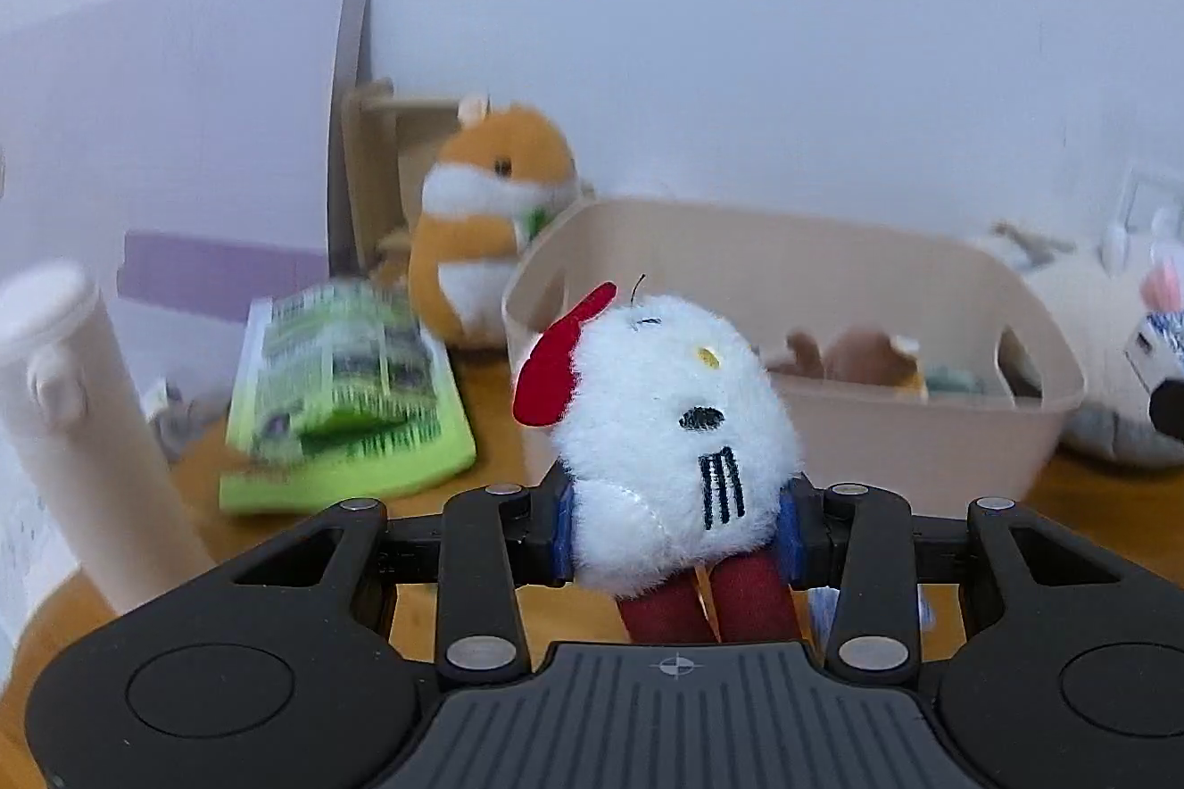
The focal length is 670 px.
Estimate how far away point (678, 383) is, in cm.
12.8
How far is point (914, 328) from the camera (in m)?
0.467
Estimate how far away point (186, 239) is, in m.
0.605
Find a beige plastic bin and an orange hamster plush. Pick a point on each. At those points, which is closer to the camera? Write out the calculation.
Beige plastic bin: at (776, 274), depth ≈ 47.1 cm
Orange hamster plush: at (499, 181), depth ≈ 41.8 cm
Comparison: 41.8 < 47.1
Answer: orange hamster plush
